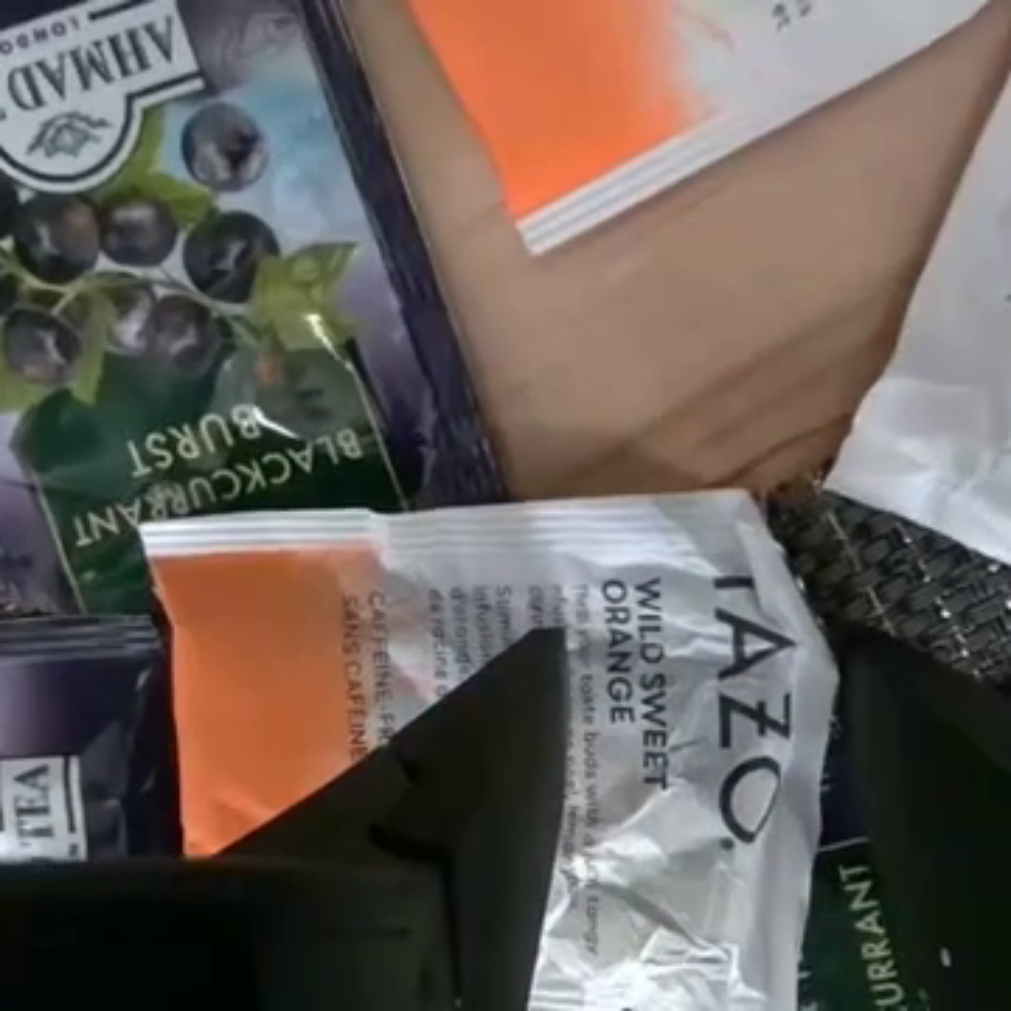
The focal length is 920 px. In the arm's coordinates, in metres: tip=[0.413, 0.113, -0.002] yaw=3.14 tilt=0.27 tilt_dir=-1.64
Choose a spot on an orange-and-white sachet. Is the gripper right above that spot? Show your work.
Orange-and-white sachet: at (686, 731)
Where the gripper would land: (717, 662)
Error right in the picture ≈ -0.004 m
Error up in the picture ≈ -0.006 m
Picture right, in the arm's axes = (cos(yaw), sin(yaw)) = (cos(3.14), sin(3.14)) = (-1.000, 0.002)
Picture up, in the arm's axes = (-sin(yaw), cos(yaw)) = (-0.002, -1.000)
Move = error right × picture right + error up × picture up = -0.004 × (-1.000, 0.002) + (-0.006) × (-0.002, -1.000) = (0.004, 0.006) m
Goal = tip + move = (0.413, 0.113) + (0.004, 0.006) = (0.417, 0.119) m
Length of the move = √(0.004² + 0.006²) = 0.007 m
Lined up (within 0.02 m)? 0.007 < 0.02, so yes
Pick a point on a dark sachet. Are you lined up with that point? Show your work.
Dark sachet: at (110, 282)
Where the gripper would land: (717, 662)
Error right in the picture ≈ -0.070 m
Error up in the picture ≈ 0.044 m
Picture right, in the arm's axes = (cos(yaw), sin(yaw)) = (cos(3.14), sin(3.14)) = (-1.000, 0.002)
Picture up, in the arm's axes = (-sin(yaw), cos(yaw)) = (-0.002, -1.000)
Move = error right × picture right + error up × picture up = -0.070 × (-1.000, 0.002) + 0.044 × (-0.002, -1.000) = (0.070, -0.044) m
Goal = tip + move = (0.413, 0.113) + (0.070, -0.044) = (0.483, 0.069) m
Length of the move = √(0.070² + (-0.044)²) = 0.083 m
Lined up (within 0.02 m)? 0.083 ≥ 0.02, so no
